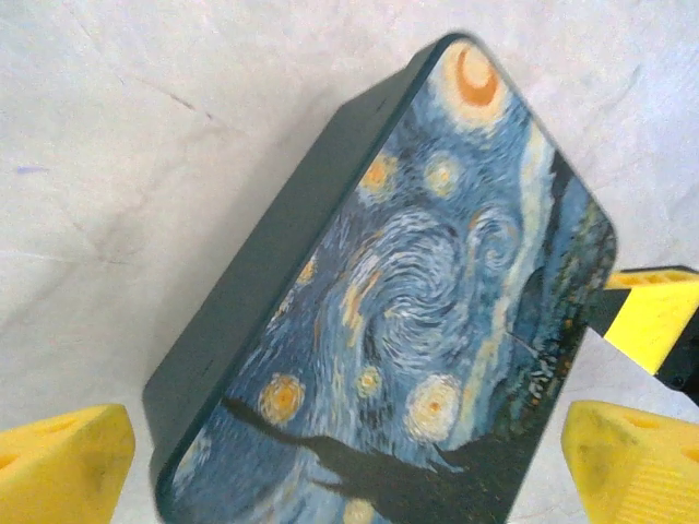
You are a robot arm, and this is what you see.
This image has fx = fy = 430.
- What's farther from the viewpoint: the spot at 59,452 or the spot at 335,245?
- the spot at 335,245
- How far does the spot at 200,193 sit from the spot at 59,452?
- roughly 4.7 inches
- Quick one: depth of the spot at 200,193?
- Roughly 6.9 inches from the viewpoint.
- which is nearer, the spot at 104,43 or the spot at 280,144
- That's the spot at 104,43.
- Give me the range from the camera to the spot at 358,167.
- Close to 4.9 inches.
